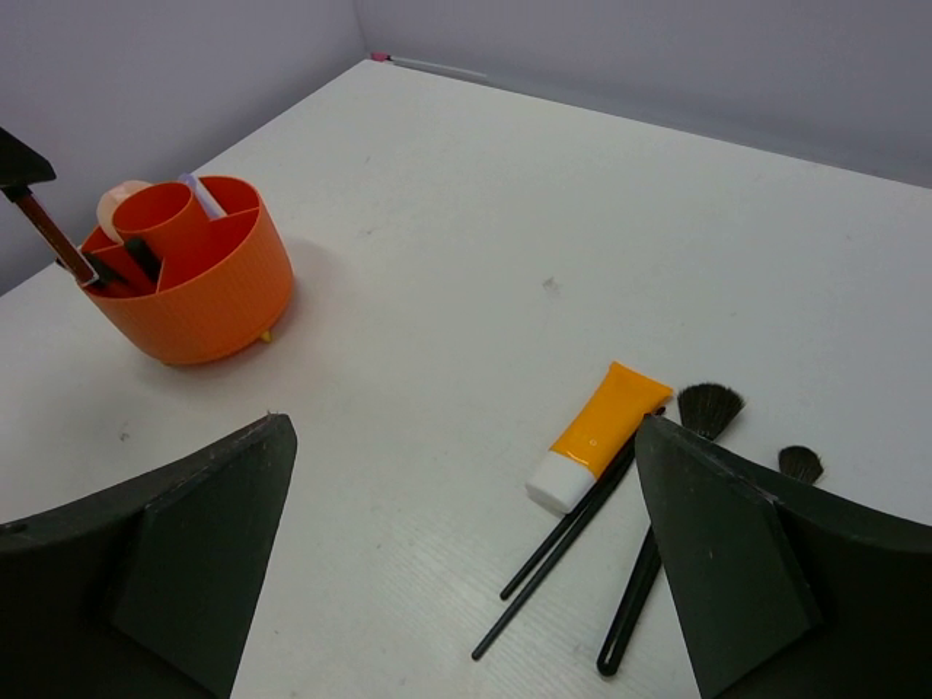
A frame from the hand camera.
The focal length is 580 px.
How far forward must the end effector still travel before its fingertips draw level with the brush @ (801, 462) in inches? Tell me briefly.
3.4 inches more.
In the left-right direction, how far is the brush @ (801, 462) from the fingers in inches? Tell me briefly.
Maybe 7.8 inches to the right.
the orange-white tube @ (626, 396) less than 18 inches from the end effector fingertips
yes
